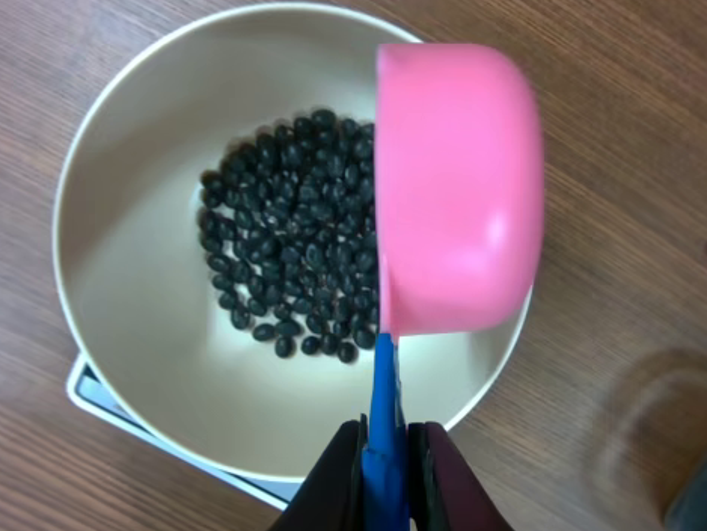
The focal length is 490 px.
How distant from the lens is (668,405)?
0.275 m

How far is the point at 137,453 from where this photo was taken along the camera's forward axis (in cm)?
29.6

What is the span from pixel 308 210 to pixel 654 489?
26.6 centimetres

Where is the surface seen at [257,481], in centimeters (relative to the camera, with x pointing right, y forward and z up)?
(-5.3, 27.5, -12.0)

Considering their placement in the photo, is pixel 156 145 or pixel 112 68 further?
pixel 112 68

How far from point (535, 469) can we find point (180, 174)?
25.4cm

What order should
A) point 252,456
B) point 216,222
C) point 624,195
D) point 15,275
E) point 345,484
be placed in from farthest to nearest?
point 15,275, point 624,195, point 216,222, point 252,456, point 345,484

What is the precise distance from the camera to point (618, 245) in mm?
266

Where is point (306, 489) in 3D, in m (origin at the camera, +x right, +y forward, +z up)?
(-0.006, 0.067, -0.030)

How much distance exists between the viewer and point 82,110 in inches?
10.82

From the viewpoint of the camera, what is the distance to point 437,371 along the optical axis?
0.662 ft

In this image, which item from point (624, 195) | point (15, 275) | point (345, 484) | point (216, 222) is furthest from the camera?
point (15, 275)

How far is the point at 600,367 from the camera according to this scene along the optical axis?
0.900 feet

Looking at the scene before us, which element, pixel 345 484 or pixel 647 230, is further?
pixel 647 230

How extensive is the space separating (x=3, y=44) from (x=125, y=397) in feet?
0.701

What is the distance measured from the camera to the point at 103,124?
17.5 cm

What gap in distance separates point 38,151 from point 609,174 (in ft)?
1.032

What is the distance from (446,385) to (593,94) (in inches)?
7.20

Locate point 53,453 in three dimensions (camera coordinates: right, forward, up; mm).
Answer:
(-174, 298, -110)

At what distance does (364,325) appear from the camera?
0.237 metres

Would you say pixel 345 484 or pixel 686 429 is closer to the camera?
pixel 345 484

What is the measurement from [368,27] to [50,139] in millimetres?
203

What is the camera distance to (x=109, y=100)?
171 mm
